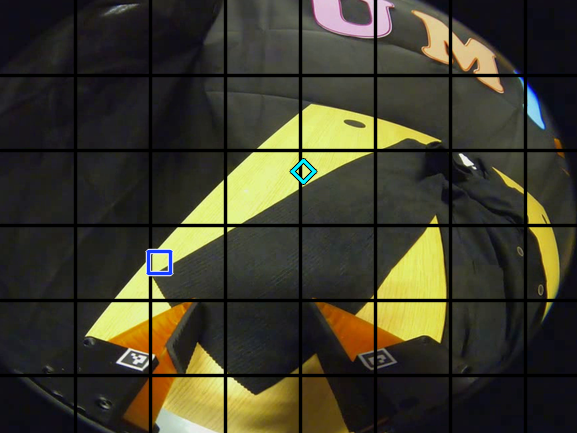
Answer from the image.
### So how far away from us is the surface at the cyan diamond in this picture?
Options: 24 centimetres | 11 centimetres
24 centimetres

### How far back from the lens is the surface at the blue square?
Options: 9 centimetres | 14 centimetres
14 centimetres

